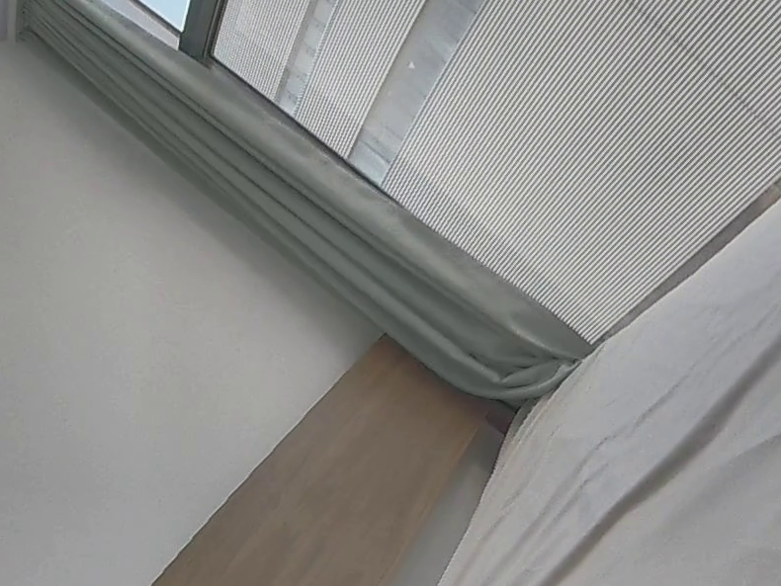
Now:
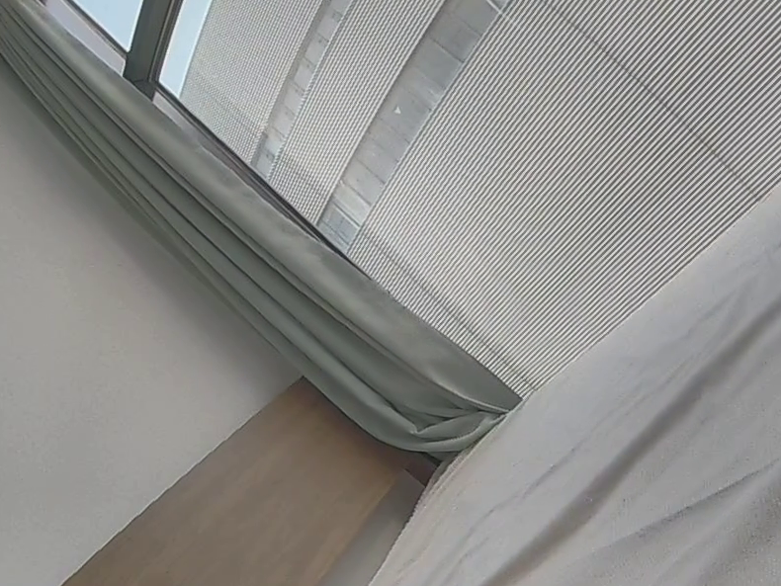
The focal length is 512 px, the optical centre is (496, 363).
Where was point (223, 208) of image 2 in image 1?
[301, 177]
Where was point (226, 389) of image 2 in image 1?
[314, 350]
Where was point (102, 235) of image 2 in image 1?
[173, 210]
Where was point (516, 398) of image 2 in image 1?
[589, 345]
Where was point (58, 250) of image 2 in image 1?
[133, 227]
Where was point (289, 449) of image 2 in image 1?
[381, 402]
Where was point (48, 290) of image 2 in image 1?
[130, 266]
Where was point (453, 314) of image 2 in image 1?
[526, 269]
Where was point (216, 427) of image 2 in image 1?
[309, 386]
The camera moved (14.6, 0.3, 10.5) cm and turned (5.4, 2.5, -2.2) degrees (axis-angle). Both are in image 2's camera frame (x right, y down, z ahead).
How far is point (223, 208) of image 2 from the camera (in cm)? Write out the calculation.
Match in image 1: (301, 177)
Lens distortion: too large to triangulate
Depth ≈ 123.2 cm
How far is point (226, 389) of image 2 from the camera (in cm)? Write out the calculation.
Match in image 1: (314, 350)
Lens distortion: too large to triangulate
Depth ≈ 127.4 cm
